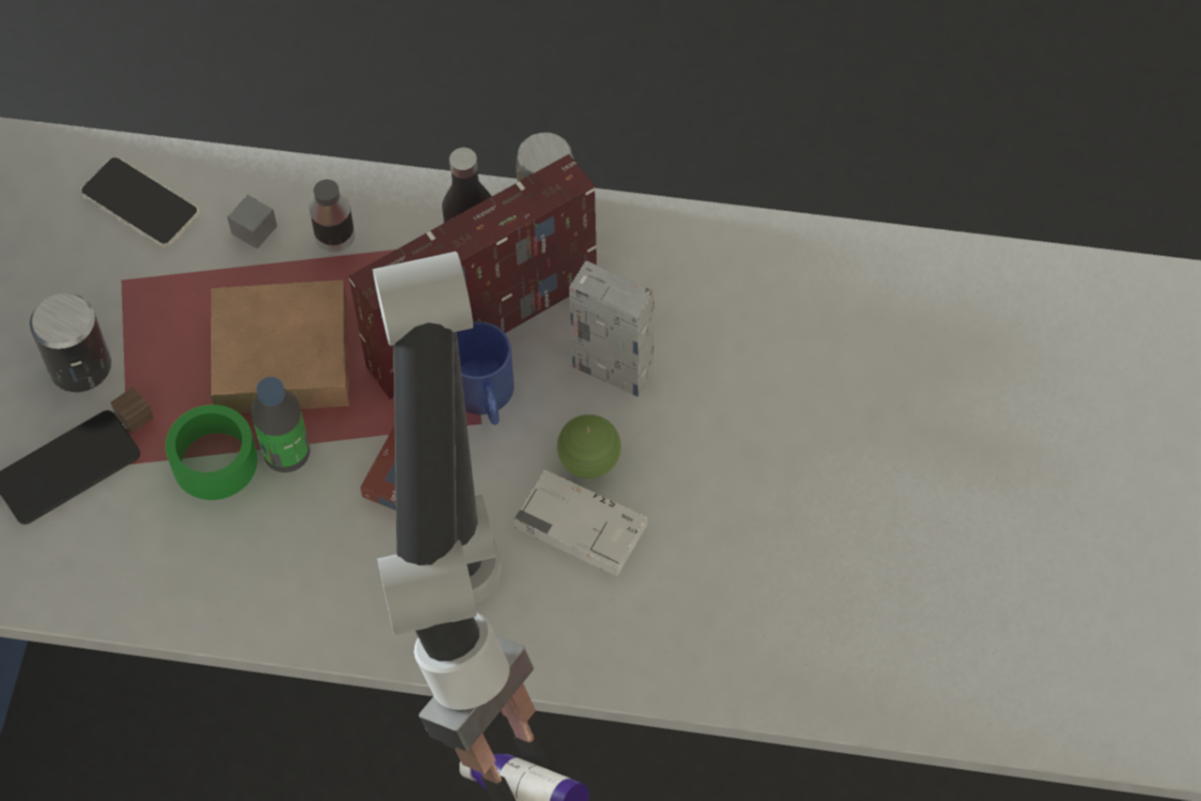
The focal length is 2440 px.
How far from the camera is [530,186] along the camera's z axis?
2739 mm

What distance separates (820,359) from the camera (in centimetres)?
285.8

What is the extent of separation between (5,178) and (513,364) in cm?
68.4

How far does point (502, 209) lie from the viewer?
2.724 meters

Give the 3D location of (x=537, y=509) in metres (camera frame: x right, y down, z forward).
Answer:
(-0.071, 0.123, 2.740)

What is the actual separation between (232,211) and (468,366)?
13.76 inches

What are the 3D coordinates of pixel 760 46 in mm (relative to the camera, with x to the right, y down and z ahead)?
(273, -605, 4169)

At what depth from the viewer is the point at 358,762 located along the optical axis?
3544 millimetres

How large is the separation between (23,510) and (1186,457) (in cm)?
132.4

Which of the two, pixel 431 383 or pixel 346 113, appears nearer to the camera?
pixel 431 383

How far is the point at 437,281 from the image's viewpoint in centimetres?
214.3

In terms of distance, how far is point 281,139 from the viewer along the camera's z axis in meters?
4.087

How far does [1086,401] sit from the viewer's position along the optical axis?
111.27 inches

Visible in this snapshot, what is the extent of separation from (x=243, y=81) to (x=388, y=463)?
5.095ft

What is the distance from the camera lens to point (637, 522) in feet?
8.959

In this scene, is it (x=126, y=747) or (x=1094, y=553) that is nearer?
(x=1094, y=553)

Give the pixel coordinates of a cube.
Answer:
(131, 410)

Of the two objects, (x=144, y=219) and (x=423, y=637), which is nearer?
(x=423, y=637)
